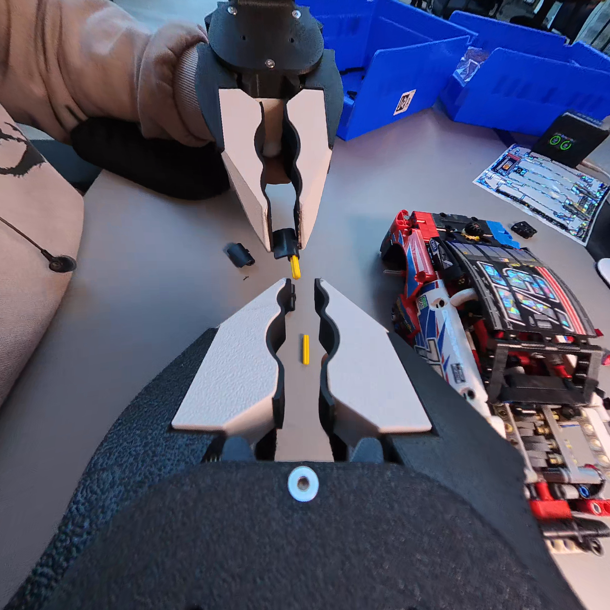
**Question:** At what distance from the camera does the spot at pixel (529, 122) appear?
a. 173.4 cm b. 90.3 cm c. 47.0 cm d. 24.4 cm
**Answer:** c

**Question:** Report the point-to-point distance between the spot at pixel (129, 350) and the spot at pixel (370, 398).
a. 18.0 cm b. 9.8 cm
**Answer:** a

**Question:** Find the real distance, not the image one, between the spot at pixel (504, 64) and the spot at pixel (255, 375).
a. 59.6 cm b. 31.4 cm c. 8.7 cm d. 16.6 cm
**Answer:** a

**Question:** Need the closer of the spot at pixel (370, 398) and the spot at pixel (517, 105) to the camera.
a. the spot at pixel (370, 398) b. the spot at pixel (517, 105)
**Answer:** a

